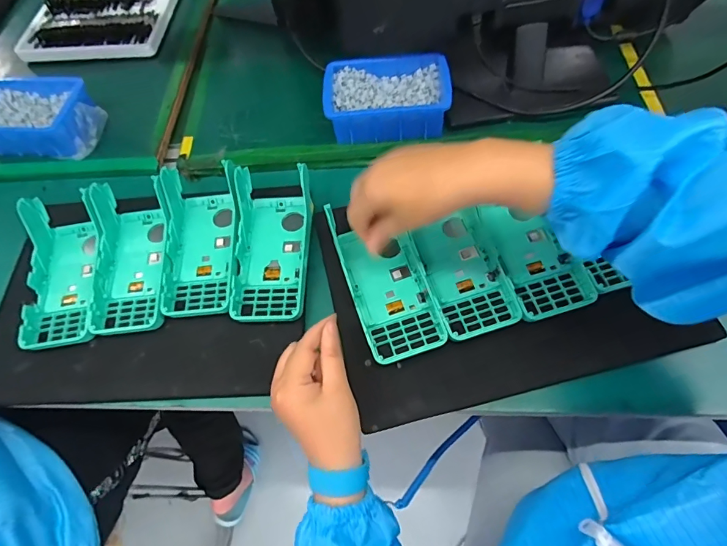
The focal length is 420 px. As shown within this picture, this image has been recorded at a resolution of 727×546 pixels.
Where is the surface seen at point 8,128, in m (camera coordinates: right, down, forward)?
(-0.453, -0.184, 0.542)

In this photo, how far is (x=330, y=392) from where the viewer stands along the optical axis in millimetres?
352

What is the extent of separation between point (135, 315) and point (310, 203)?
0.736 feet

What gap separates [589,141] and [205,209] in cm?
40.6

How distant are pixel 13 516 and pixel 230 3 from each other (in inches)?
29.43

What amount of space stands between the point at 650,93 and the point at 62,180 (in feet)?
2.49

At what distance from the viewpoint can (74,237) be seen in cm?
51.0

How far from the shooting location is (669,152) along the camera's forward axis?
25.0cm

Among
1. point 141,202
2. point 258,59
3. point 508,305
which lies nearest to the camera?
point 508,305

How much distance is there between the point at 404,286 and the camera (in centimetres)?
44.0

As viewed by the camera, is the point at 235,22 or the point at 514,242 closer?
the point at 514,242

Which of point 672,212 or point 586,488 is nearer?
point 672,212

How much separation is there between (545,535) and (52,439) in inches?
22.22

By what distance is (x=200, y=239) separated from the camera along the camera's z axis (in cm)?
48.9

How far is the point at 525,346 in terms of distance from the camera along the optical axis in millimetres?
421

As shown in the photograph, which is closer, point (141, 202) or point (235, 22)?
point (141, 202)

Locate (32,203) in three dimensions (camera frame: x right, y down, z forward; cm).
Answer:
(-37.7, -7.9, 48.4)

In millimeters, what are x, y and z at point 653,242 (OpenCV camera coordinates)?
(183, -19, 267)

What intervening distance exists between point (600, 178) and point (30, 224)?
566 mm

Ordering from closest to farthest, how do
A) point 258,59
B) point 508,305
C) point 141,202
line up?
point 508,305
point 141,202
point 258,59

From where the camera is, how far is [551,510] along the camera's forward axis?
33.1 cm

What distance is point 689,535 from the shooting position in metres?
0.24

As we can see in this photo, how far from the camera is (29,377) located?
0.45 meters
